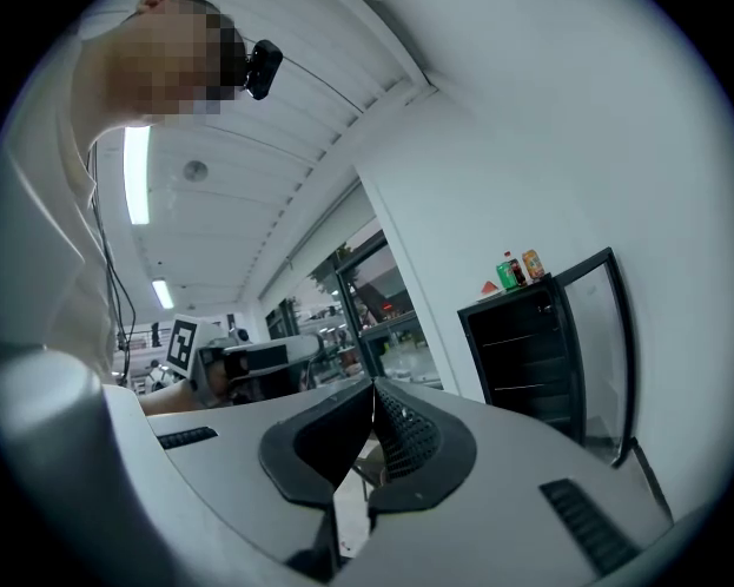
How far does the camera sit from the fridge? Use millimeters. Return JSON.
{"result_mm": 482}
What depth does the camera see pixel <521, 241> at? Use millimeters. Return JSON.
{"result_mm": 718}
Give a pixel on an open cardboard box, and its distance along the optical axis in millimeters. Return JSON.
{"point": null, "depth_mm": null}
